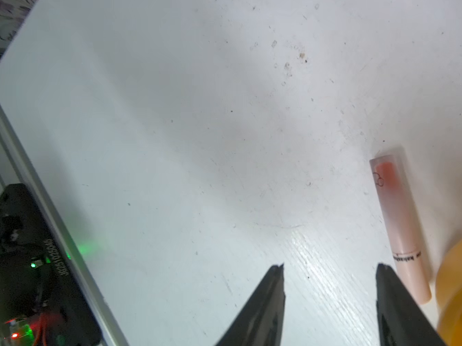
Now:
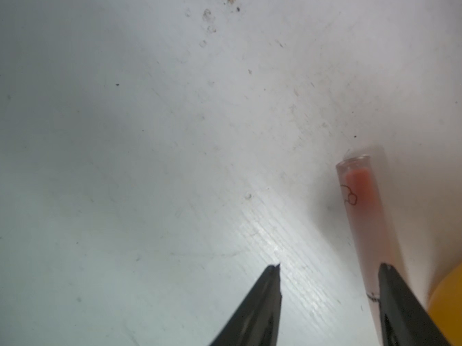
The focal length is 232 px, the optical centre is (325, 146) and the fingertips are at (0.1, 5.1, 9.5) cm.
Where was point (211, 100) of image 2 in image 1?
[287, 119]
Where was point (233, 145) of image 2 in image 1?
[300, 148]
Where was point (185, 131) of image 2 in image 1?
[269, 139]
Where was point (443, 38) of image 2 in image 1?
[447, 69]
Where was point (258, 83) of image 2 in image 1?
[317, 107]
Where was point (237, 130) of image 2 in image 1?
[303, 138]
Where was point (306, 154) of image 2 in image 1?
[348, 154]
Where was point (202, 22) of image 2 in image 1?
[284, 70]
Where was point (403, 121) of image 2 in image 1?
[419, 129]
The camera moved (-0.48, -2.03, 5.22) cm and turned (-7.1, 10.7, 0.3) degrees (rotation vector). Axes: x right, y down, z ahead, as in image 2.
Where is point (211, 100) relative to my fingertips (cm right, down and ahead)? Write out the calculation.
In image 1: (287, 119)
Lens distortion: small
With the camera's turn undone = (287, 119) rotated by (7.1, -10.7, -0.3) degrees = (239, 87)
Shift in x = 239 - 211 = 28 px
Pixels from centre = 239 - 325 = -86 px
Depth = (focal length × move right - pixels from centre × move ahead) / shift = (232 × (-0.48) - (-86) × 5.22) / 28 = (-111.36 - (-448.92)) / 28 = 337.56 / 28 = 12.1 cm
Right of the camera ≈ -6.0 cm
Down from the camera ≈ -2.2 cm
Offset = (right, down, depth) - fingertips = (-6.0, -2.2, 12.1) - (0.1, 5.1, 9.5) = (-6.1, -7.3, 2.6) cm
Is that point where the fingertips would close? no
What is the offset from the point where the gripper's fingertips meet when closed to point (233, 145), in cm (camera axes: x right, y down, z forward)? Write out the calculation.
In image 1: (300, 148)
Lens distortion: small
With the camera's turn undone = (300, 148) rotated by (7.1, -10.7, -0.3) degrees = (254, 119)
Shift in y = 119 - 145 = -26 px
Pixels from centre = 119 - 146 = -27 px
Depth = (focal length × move down - pixels from centre × move ahead) / shift = (232 × (-2.03) - (-27) × 5.22) / (-26) = (-470.96 - (-140.94)) / (-26) = -330.02 / (-26) = 12.7 cm
Right of the camera = (x - centre x) × depth / focal length = (233 - 325) × 12.7 / 232 = -5.0 cm
Down from the camera = (y - centre y) × depth / focal length = (145 - 146) × 12.7 / 232 = -0.1 cm
Offset = (right, down, depth) - fingertips = (-5.0, -0.1, 12.7) - (0.1, 5.1, 9.5) = (-5.1, -5.2, 3.2) cm
Is that point where the fingertips would close? no
